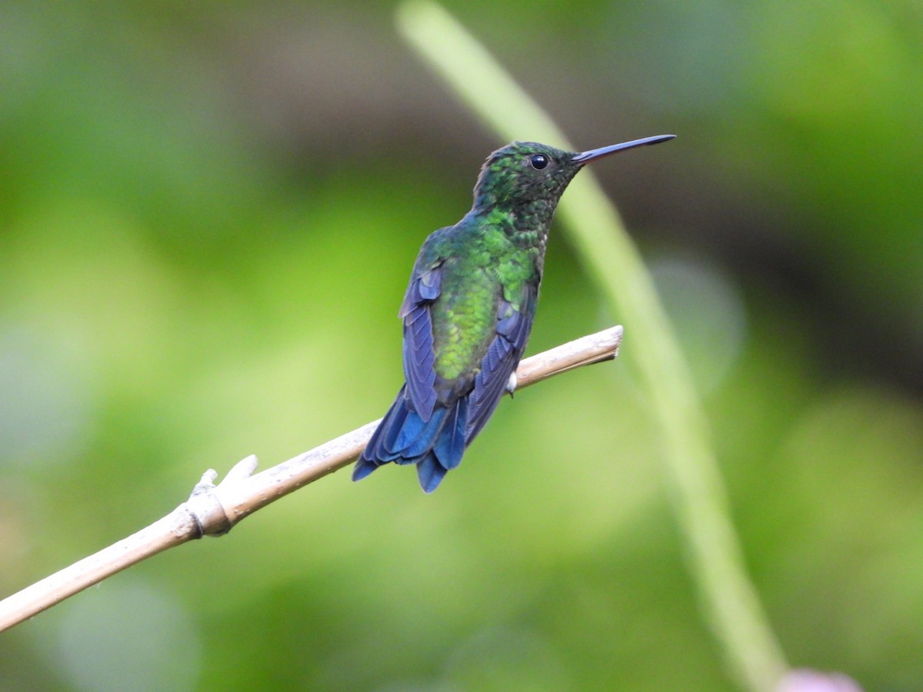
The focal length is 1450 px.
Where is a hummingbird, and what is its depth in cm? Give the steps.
Position in the image: (474, 309)
Endpoints: (402, 464), (546, 146)
Span in pixels = sqrt((546 - 402)^2 + (464 - 146)^2) = 349 px
Real span ≈ 6.2 cm
Depth = focal length * real span / span in pixels = 1450 * 6.2 / 349 = 25.8 cm
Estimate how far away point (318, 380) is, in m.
0.32
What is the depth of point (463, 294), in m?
0.26
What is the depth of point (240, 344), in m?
0.34
